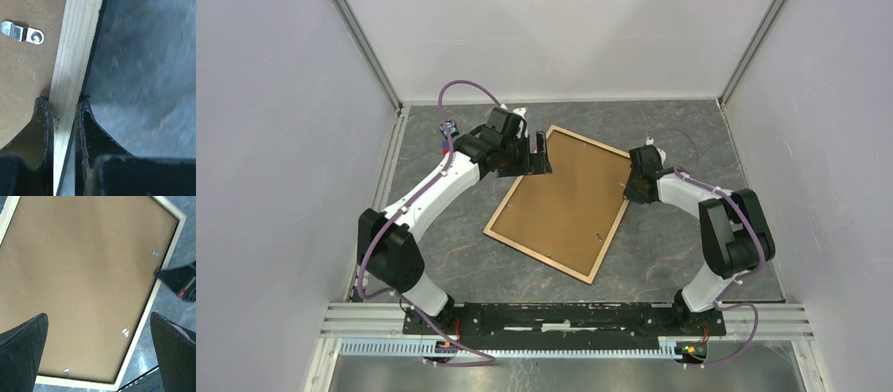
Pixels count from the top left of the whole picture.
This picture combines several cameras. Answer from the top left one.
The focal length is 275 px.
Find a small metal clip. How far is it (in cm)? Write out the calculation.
Pixel: (22, 33)
Edge pixels: (0, 27), (44, 40)
Apparent span = sqrt((44 - 0)**2 + (40 - 27)**2) = 46 px
Actual span ~ 2.2 cm
Depth = focal length * actual span / apparent span = 275 * 2.2 / 46 = 13.2 cm
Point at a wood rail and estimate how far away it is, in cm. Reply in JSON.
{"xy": [87, 3], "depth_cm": 12.1}
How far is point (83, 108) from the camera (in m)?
0.12
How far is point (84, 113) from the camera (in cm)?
11.7
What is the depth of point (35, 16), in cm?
13.1
